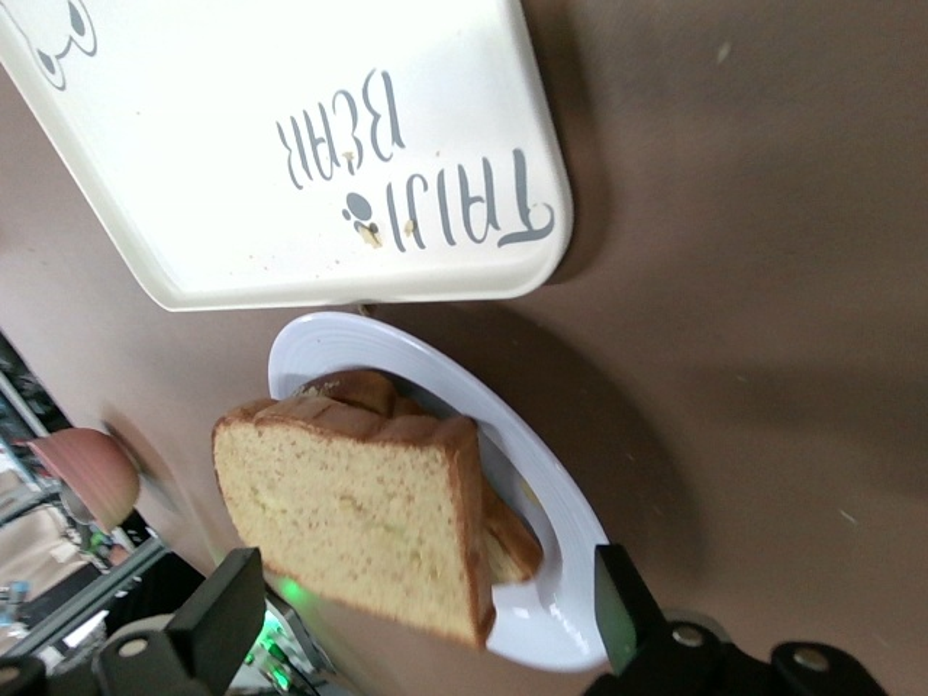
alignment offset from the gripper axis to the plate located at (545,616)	5.1 centimeters to the right, 8.4 centimeters down
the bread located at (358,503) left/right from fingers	3.6 centimeters to the left
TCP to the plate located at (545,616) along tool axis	10.2 centimeters
